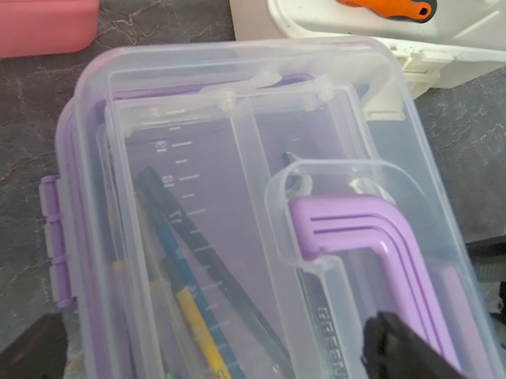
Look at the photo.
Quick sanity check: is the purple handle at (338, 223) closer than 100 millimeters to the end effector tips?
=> yes
